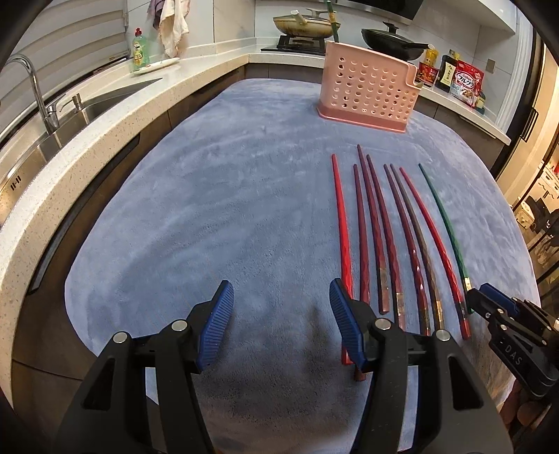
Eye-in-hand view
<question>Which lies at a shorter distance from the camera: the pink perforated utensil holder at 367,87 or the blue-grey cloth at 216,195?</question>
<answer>the blue-grey cloth</answer>
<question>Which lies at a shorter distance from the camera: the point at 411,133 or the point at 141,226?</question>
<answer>the point at 141,226</answer>
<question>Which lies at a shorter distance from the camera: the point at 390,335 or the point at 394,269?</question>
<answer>the point at 390,335</answer>
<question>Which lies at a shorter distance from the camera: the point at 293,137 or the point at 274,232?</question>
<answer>the point at 274,232</answer>
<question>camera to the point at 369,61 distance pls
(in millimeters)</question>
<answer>243 millimetres</answer>
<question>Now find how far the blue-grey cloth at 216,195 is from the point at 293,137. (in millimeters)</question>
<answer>148 millimetres</answer>
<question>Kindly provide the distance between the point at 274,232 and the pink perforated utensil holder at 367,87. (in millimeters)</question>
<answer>299 millimetres</answer>
